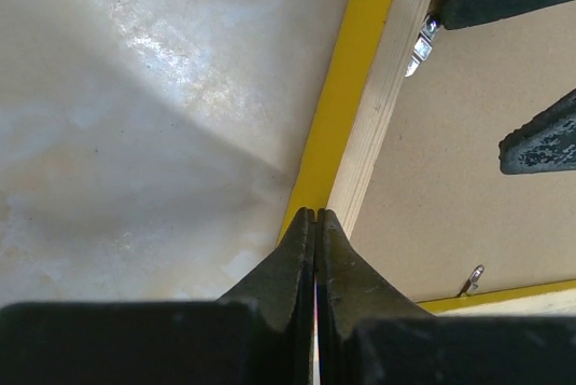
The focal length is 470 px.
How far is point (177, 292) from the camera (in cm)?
15.5
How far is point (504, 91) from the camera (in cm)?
19.1
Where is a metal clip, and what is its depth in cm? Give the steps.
Pixel: (431, 24)
Opposite edges: (415, 70), (433, 16)
Apparent size = √((433 - 415)² + (70 - 16)²) = 57 px
Physical size ≈ 1.9 cm
Distance = focal length × physical size / apparent size = 470 × 1.9 / 57 = 15.7 cm
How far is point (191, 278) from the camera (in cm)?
15.5
